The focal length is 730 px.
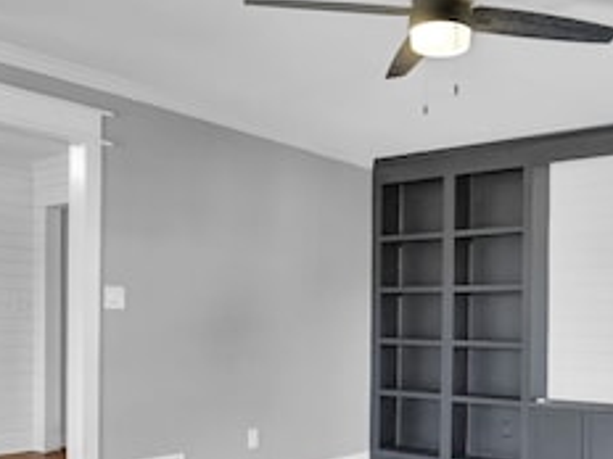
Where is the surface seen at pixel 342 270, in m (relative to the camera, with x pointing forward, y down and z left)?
(5.93, 0.36, -0.31)

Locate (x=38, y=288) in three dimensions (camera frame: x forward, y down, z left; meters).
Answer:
(7.03, 0.60, 2.43)

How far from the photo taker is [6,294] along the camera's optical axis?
6846 millimetres

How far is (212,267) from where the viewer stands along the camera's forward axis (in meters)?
4.96

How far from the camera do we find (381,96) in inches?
177

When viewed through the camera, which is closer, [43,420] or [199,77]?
[199,77]

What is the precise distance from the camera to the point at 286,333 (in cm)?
540

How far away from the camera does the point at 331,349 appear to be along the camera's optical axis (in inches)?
227

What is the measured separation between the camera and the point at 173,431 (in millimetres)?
4570

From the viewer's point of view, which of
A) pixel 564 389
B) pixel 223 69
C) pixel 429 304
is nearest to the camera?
pixel 223 69

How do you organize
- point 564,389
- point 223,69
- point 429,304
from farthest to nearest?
point 429,304, point 564,389, point 223,69

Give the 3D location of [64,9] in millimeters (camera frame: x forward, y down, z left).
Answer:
(3504, -935, 1033)

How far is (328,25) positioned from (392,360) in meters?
3.39

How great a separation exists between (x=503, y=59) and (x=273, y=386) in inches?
109

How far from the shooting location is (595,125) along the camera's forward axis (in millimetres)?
4918

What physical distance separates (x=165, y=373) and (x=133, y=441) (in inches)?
18.1

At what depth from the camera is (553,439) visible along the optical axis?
4.94 m

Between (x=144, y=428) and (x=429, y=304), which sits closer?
(x=144, y=428)

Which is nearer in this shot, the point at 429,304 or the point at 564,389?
the point at 564,389

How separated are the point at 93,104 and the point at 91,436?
1883mm

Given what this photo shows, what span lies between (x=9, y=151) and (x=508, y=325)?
14.1 feet

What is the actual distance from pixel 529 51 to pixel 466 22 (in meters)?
1.25

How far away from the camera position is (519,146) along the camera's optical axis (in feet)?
17.6
